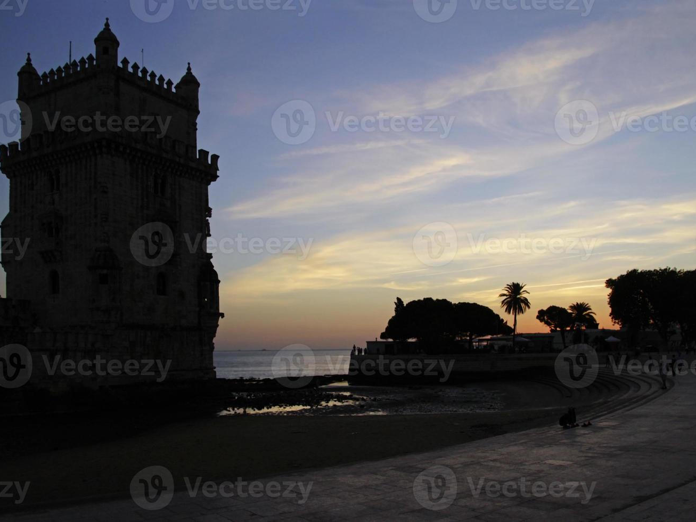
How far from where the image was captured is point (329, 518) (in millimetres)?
9230

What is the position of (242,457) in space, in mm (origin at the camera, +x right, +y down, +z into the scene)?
(-3487, 6504, 19371)

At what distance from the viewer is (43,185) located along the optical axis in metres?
41.5

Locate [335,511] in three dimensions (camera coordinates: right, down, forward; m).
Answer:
(-0.20, 4.08, 9.61)

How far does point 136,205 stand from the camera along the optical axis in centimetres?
4067

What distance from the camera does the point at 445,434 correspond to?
21894mm

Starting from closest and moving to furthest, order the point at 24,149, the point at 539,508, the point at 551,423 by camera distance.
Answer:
the point at 539,508 → the point at 551,423 → the point at 24,149

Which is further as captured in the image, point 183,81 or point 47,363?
point 183,81

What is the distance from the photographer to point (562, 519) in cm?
861

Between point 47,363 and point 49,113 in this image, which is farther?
point 49,113

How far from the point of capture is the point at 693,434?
13.7m

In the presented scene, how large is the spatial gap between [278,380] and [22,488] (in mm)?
53696

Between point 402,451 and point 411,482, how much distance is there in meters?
7.23

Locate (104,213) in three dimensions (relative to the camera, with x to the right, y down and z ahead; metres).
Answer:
(-16.07, -3.10, 38.39)

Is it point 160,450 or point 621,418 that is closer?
point 621,418

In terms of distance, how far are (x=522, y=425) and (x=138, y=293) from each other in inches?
1105

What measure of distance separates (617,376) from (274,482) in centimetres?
2509

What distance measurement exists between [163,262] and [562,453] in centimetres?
3484

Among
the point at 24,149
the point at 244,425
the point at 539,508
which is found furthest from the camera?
the point at 24,149

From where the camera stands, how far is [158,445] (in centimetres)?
2319

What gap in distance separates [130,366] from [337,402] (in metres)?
14.6

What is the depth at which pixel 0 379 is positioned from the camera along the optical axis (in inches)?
1446

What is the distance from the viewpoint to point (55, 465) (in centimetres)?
1948
